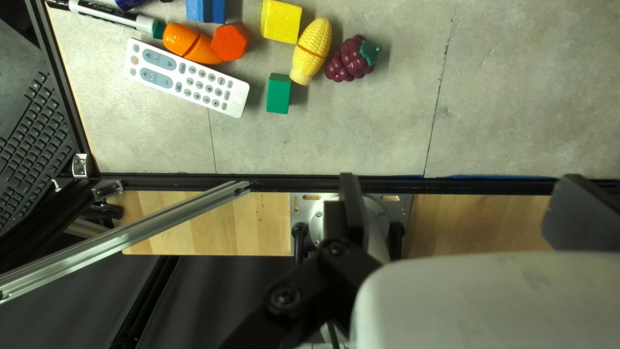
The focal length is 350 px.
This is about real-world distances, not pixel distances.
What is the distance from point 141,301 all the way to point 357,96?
2.917 feet

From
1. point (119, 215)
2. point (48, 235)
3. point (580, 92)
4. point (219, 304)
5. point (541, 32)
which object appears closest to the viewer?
point (48, 235)

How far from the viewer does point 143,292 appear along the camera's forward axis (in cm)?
100.7

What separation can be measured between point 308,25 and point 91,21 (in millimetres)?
260

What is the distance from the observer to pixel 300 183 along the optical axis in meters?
0.507

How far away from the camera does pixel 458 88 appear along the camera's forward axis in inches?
17.71

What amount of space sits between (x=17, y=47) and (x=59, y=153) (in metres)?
0.167

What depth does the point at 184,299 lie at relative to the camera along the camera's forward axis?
40.57 inches

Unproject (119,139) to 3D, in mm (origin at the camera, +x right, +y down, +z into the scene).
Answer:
(-266, -49, 484)

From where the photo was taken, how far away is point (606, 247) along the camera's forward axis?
117 mm

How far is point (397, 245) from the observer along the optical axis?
54.3 cm

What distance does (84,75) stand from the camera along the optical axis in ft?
1.448

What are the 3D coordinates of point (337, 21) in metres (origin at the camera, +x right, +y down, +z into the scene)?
(0.033, -0.184, 0.412)

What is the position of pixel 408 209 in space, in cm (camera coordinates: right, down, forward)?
(15.3, 5.5, 53.6)

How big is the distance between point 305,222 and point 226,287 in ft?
2.126

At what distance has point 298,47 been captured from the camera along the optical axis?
39.5 cm

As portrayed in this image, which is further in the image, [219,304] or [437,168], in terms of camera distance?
[219,304]

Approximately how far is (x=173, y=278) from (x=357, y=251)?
1134 millimetres

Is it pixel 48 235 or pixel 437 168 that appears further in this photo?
pixel 437 168

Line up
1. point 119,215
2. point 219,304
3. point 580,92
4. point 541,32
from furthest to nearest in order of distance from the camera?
point 219,304 > point 119,215 > point 580,92 > point 541,32

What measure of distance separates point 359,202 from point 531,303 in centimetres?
6.3

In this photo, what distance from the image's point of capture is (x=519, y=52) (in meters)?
0.428
